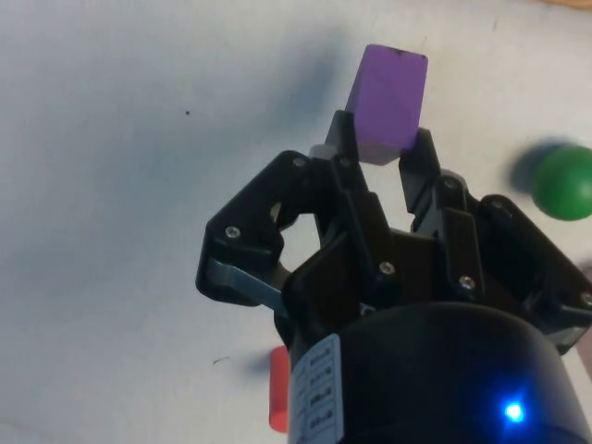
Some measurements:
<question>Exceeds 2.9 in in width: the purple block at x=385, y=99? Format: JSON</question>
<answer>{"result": false}</answer>
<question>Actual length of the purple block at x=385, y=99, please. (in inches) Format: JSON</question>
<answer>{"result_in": 1.8}</answer>
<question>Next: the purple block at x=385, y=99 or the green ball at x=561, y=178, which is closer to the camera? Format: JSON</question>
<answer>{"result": "purple block"}</answer>
